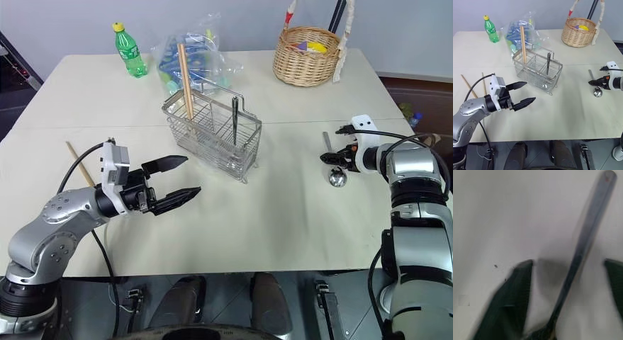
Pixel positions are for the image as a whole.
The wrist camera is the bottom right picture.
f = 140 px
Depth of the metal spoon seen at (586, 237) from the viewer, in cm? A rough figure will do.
roughly 10 centimeters
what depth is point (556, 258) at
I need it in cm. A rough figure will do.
roughly 10 centimeters
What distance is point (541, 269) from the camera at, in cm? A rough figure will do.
roughly 10 centimeters
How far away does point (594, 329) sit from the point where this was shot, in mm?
roughly 94 millimeters
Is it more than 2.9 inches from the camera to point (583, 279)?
yes
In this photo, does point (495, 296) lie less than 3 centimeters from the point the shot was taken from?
no
